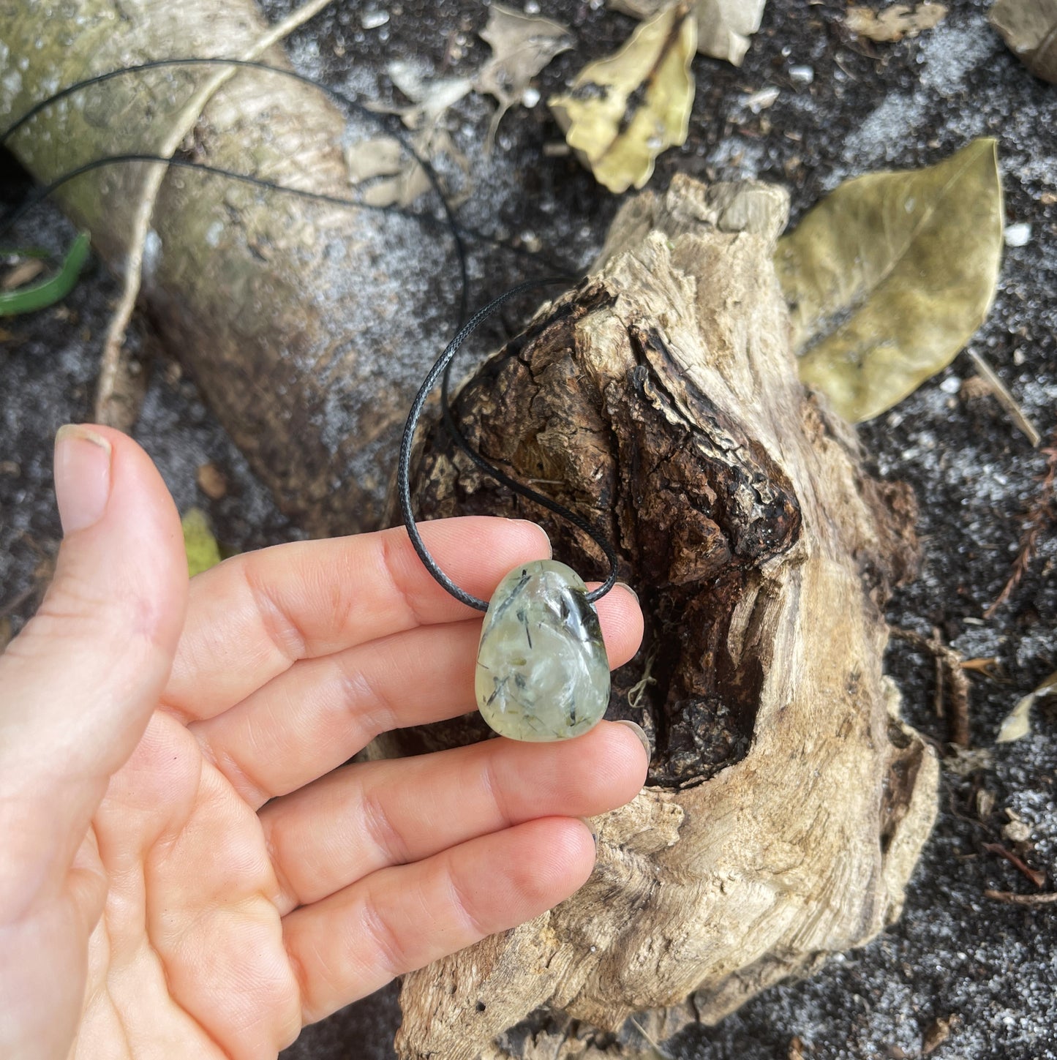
Input: How far should the jaws open to grab the dried leaf at pixel <894, 276>?
Output: 42 mm
Input: Can I get the width of the green prehnite stone?
Output: 21 mm
Input: What would a ruler say the green prehnite stone is, lengthwise?
Output: 29 mm
Input: Could you tell me how far apart the green prehnite stone at pixel <540, 655> and the dried leaf at pixel <894, 276> really are?
Output: 121 mm
Input: Distance of the dried leaf at pixel <894, 276> from the lens?
Output: 278 mm
